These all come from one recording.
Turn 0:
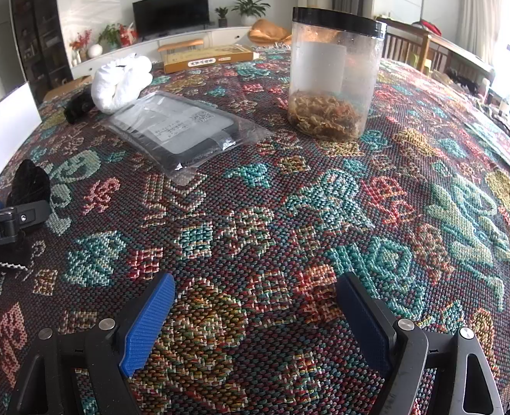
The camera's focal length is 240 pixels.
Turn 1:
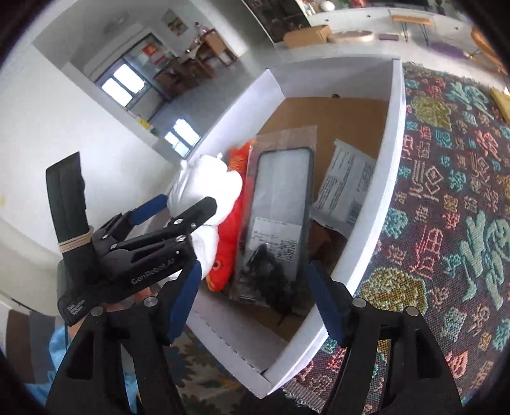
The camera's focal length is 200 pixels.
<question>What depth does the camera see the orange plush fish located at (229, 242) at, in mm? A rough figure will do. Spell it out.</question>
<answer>two hundred forty-three millimetres</answer>
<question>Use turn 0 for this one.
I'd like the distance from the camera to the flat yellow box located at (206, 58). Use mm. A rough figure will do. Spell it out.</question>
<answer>three hundred eighty-six millimetres</answer>
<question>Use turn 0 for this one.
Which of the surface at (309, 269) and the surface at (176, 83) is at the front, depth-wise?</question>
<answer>the surface at (309, 269)</answer>
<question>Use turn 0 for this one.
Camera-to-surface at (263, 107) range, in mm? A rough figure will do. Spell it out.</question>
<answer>two hundred fifty-two millimetres</answer>
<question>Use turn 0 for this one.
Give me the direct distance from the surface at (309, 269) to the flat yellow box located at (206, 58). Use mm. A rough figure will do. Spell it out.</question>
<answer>four hundred thirty-two millimetres</answer>
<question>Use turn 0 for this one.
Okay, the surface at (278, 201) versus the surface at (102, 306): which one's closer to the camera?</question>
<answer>the surface at (102, 306)</answer>
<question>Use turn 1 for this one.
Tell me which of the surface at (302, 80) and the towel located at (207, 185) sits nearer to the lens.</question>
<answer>the towel located at (207, 185)</answer>
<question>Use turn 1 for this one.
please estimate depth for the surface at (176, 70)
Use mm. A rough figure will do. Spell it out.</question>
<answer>three thousand one hundred fifty millimetres</answer>
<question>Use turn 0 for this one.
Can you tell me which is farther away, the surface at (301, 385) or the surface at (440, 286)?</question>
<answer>the surface at (440, 286)</answer>
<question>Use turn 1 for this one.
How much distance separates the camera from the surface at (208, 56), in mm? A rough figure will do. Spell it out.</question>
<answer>two thousand nine hundred thirty-six millimetres</answer>
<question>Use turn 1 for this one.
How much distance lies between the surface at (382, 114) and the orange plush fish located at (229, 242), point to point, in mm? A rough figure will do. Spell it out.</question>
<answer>three hundred fifteen millimetres</answer>
